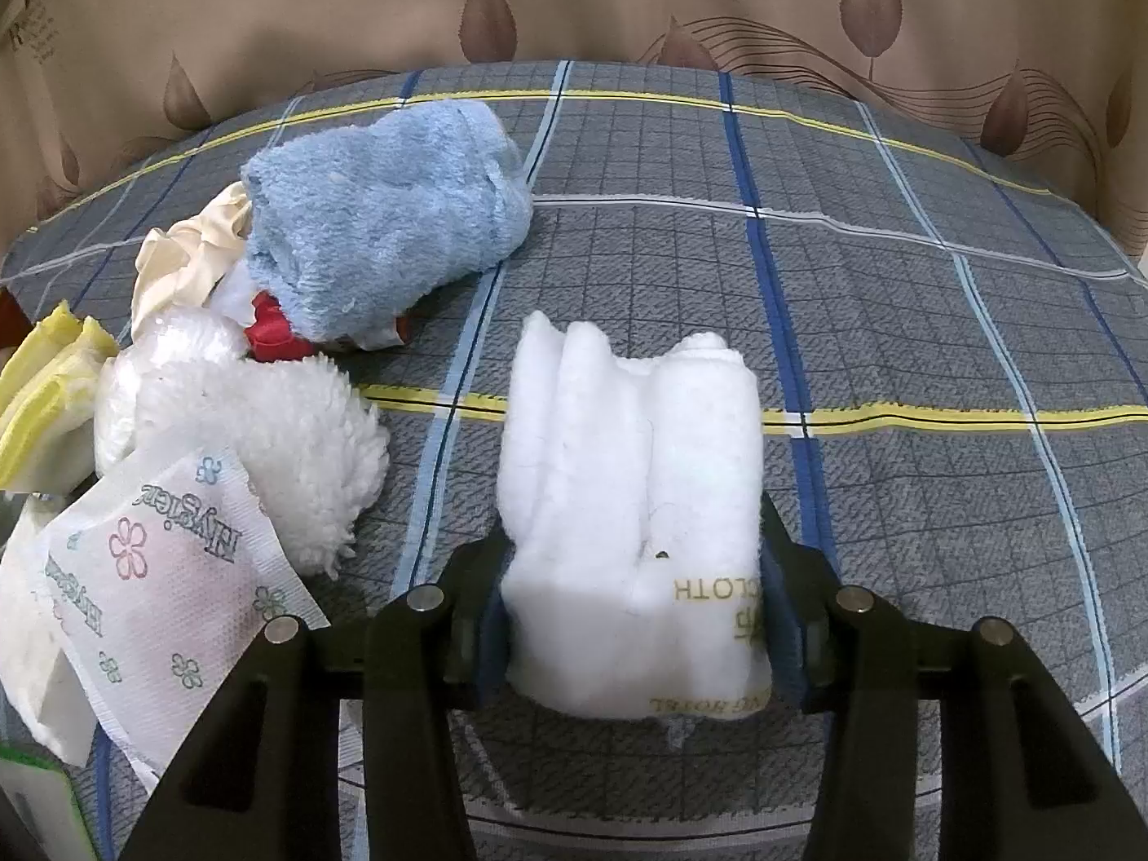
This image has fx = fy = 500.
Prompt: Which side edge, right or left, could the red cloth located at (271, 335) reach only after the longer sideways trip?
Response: right

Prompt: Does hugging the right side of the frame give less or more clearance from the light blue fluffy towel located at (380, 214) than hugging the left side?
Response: more

